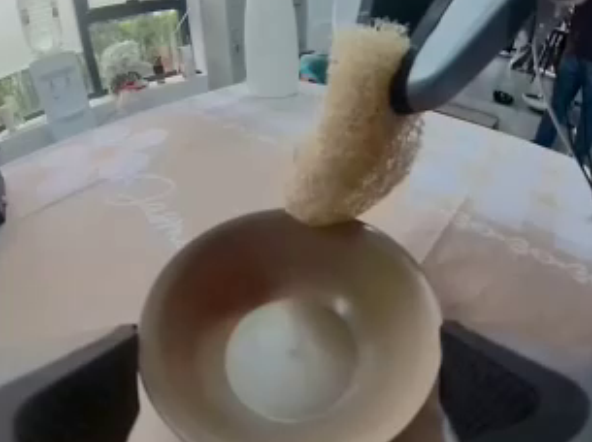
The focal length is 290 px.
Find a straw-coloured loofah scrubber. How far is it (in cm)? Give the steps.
Location: (360, 154)
Opposite edges: (335, 222), (397, 26)
Span in pixels = sqrt((397 - 335)^2 + (222 - 26)^2) = 206 px
Physical span: about 8.3 cm
Distance from the camera = focal length * physical span / span in pixels = 290 * 8.3 / 206 = 11.7 cm
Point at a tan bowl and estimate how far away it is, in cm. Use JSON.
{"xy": [342, 357], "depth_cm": 11.5}
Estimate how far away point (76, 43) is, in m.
1.828
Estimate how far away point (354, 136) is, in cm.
10.8
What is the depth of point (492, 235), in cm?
19.3
